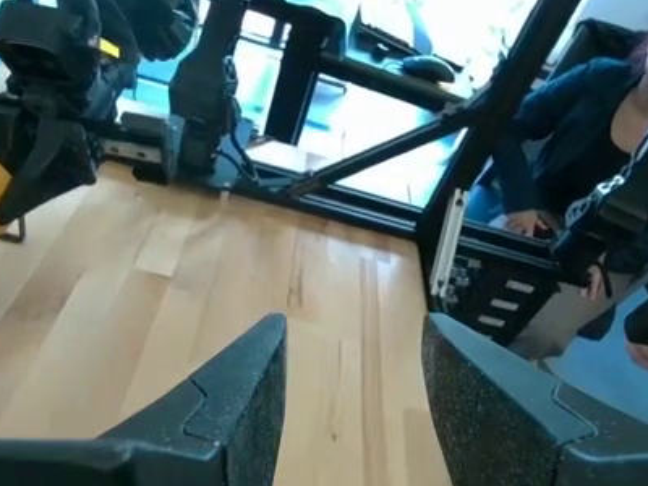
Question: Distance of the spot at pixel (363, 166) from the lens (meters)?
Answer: ~0.740 meters

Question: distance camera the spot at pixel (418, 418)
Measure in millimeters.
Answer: ~577 millimeters

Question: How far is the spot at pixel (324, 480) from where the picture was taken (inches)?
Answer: ~19.3 inches

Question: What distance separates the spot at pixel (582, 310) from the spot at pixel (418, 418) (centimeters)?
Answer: ~94.6 centimeters

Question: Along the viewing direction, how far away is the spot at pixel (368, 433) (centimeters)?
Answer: ~54.5 centimeters

